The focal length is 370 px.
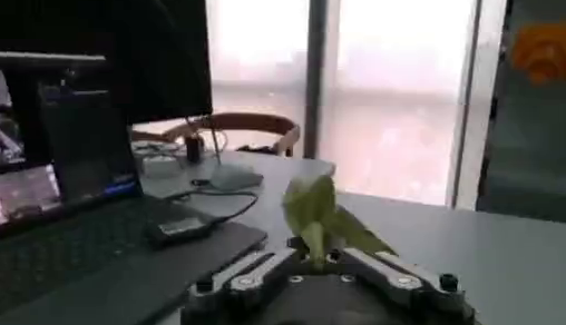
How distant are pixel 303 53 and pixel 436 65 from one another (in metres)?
0.625

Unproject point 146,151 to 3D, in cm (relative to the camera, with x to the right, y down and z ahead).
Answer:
(-30.2, -2.4, 82.2)

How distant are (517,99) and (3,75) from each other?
1.487 m

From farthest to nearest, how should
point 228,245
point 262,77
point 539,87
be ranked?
1. point 262,77
2. point 539,87
3. point 228,245

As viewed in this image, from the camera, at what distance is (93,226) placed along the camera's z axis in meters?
0.479

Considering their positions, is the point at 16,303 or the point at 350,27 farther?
the point at 350,27

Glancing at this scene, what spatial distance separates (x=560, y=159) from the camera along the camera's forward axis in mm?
1210

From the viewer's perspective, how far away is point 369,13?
164.8 cm

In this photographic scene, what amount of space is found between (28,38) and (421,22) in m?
1.465

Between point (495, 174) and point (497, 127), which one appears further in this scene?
point (497, 127)

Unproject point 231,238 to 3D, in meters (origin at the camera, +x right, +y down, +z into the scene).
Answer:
(-0.064, 0.095, 0.464)

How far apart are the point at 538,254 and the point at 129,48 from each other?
789mm

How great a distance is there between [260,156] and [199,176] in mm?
229

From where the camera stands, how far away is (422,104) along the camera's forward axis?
1.629m

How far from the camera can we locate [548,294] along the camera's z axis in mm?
385

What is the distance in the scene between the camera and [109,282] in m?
0.368

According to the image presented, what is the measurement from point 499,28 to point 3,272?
1.098m

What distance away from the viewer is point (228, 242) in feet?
1.501

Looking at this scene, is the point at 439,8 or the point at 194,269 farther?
the point at 439,8

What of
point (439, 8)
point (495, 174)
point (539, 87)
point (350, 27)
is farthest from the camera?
point (350, 27)

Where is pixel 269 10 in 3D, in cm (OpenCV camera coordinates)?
(-7.0, -76.6, 183.0)

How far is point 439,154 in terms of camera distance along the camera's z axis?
1.642 m

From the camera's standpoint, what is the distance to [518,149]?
1.336 meters
